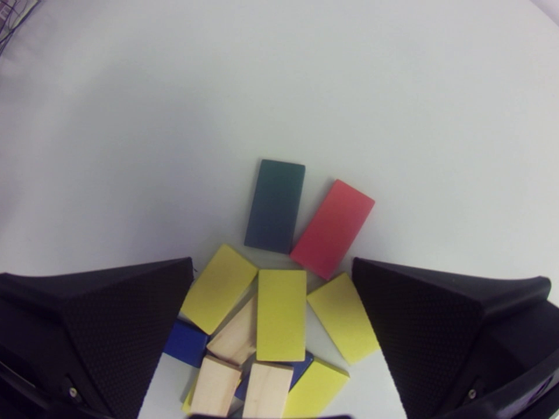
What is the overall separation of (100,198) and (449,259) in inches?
8.00

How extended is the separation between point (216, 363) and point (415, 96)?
17.3 cm

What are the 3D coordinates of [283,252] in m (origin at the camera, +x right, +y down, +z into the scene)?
(0.002, 0.019, 0.119)

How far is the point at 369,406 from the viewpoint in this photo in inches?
4.17

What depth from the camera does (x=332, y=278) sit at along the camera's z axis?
0.119 m

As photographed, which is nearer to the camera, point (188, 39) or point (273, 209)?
point (273, 209)

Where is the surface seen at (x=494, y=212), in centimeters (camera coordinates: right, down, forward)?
(11.8, 0.4, 11.1)

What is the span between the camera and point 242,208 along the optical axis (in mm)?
129

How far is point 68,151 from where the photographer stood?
154mm

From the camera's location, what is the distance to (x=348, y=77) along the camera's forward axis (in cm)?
13.2

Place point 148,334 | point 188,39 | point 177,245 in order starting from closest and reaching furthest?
point 148,334 < point 177,245 < point 188,39

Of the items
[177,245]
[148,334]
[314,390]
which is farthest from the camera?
[177,245]

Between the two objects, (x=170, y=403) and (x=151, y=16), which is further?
(x=151, y=16)

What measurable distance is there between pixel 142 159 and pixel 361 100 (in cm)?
12.9

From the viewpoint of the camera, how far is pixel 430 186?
118mm

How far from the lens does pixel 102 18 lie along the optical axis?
0.180 metres

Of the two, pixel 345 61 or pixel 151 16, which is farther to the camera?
pixel 151 16

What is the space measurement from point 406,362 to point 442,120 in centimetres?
12.3

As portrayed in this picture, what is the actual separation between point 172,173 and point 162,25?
0.133 meters

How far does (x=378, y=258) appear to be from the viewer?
11.8 centimetres

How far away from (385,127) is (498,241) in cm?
9.1

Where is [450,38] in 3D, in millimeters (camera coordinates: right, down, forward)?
(120, -117, 128)

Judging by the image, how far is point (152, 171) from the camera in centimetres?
13.9
